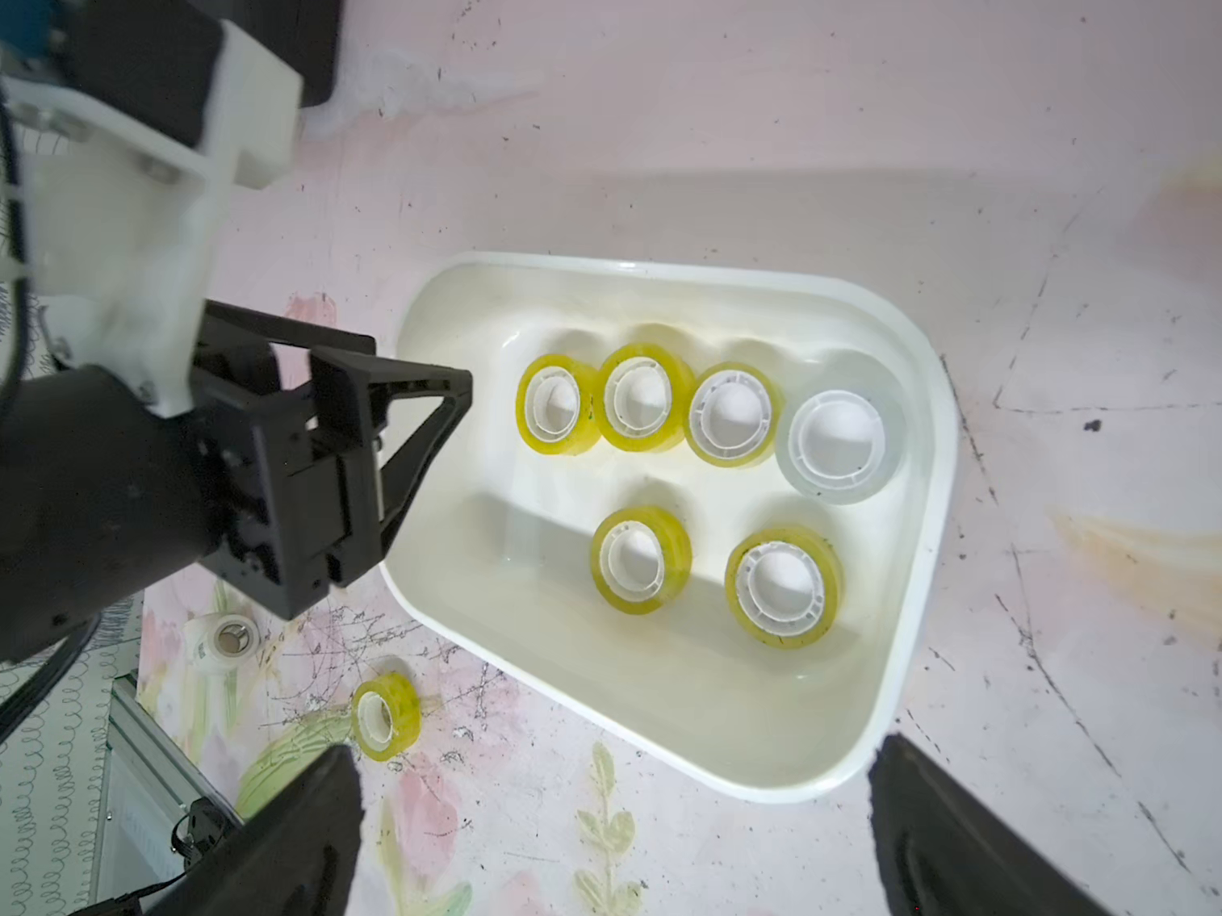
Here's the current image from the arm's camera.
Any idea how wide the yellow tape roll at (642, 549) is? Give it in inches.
2.0
